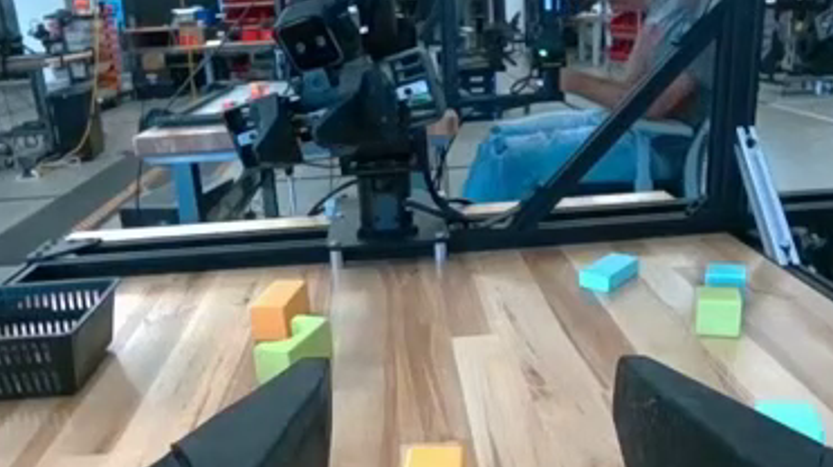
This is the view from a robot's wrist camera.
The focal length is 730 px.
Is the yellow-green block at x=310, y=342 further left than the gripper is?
Yes

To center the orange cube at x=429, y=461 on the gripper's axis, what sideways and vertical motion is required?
0.2 inches left and 6.4 inches down

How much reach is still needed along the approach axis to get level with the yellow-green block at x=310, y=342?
15.0 inches

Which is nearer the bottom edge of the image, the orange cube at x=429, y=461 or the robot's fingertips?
The orange cube at x=429, y=461

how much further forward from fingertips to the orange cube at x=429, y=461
8.6 inches

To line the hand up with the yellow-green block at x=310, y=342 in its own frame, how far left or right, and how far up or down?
3.5 inches left and 6.9 inches down

